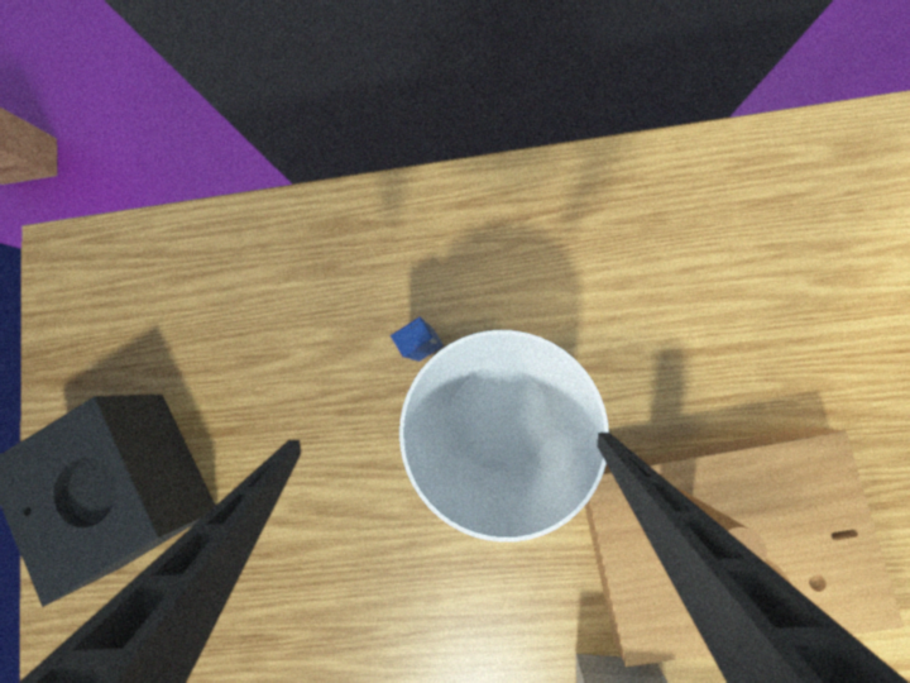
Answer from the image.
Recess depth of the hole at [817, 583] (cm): 0.4
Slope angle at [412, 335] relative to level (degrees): 0
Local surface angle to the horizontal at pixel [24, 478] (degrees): 0
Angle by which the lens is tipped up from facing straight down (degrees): 8
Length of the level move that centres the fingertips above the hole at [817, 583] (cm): 19.5
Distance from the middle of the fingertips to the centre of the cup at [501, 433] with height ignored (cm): 1.8
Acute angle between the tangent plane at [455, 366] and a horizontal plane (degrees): 78
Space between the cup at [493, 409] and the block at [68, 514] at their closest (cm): 14.6
